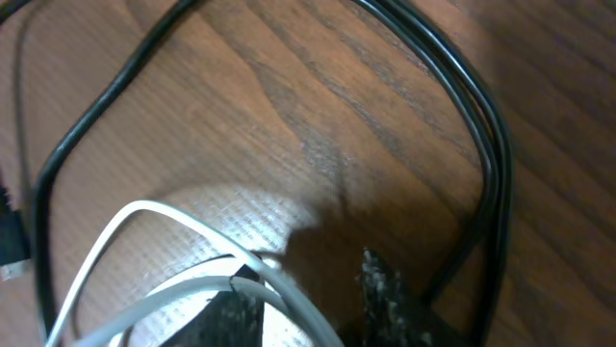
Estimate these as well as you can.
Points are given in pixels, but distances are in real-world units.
The vector from point (331, 273) to point (141, 110) has a length of 95 mm.
The range from the camera to point (462, 82) is 100 mm.
Of point (148, 55) and point (435, 268), nearest the camera position is point (435, 268).
The distance from the camera to point (313, 314) comes out to 99 mm.
